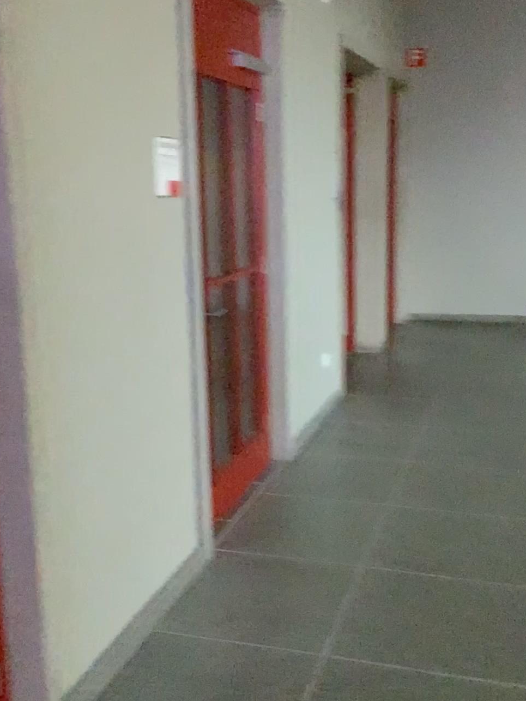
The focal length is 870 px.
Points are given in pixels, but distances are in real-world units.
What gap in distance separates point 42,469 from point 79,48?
47.4 inches

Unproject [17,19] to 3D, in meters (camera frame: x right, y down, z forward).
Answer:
(-0.61, -0.83, 2.15)

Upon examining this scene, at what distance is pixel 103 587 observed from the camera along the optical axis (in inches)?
109

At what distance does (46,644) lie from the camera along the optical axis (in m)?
2.45

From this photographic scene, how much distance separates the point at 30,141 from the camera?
2.24 m

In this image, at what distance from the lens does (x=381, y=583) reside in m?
3.37

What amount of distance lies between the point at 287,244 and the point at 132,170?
1.90 metres

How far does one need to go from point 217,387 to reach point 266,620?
45.8 inches

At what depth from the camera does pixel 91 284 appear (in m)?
2.63

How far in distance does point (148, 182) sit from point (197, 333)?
2.25 ft

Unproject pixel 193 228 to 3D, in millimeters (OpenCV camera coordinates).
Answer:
(-266, -469, 3306)

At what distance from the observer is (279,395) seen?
4735 mm

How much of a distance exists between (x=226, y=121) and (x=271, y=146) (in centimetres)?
50

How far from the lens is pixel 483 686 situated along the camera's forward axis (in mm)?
2690

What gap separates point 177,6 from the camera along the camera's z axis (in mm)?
3106

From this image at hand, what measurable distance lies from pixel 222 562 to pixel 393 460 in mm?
1524

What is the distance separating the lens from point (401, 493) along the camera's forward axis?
14.1 feet

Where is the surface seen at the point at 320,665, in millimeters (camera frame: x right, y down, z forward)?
(184, 1014, 2823)
